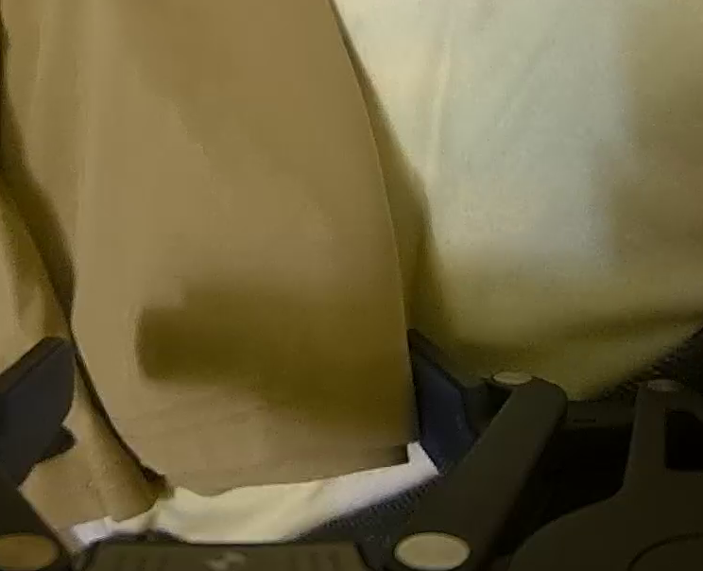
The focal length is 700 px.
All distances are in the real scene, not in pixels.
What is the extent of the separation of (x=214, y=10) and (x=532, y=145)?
0.090 meters

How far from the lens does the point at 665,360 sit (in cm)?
11.8

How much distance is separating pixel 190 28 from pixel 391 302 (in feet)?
0.299

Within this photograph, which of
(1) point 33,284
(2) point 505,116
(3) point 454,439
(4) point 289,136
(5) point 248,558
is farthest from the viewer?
(1) point 33,284

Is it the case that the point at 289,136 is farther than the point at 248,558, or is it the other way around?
the point at 289,136

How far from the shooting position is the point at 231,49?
16.5 centimetres

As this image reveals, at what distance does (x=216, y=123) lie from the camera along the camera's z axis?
0.164 meters

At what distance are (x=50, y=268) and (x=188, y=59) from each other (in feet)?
0.327

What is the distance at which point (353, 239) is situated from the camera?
0.145 meters

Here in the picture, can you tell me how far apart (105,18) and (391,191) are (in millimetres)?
104

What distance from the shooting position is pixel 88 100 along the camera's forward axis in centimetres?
19.9

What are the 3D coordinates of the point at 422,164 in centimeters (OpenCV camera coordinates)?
(1.5, -2.5, 14.6)

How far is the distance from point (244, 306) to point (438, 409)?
0.053 metres

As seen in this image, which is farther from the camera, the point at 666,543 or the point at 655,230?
the point at 655,230

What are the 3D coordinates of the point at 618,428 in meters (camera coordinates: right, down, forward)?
(0.037, 0.020, 0.090)

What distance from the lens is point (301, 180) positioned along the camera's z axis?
0.153m

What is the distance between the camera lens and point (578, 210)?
12.5 cm

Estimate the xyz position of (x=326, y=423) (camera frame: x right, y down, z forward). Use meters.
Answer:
(-0.004, 0.027, 0.136)

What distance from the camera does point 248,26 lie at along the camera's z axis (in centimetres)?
16.4

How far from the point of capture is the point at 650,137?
116 millimetres

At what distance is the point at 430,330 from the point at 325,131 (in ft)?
0.159

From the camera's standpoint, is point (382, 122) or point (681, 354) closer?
point (681, 354)

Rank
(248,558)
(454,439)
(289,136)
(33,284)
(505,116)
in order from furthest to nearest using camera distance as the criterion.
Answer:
(33,284) > (289,136) > (505,116) > (454,439) > (248,558)
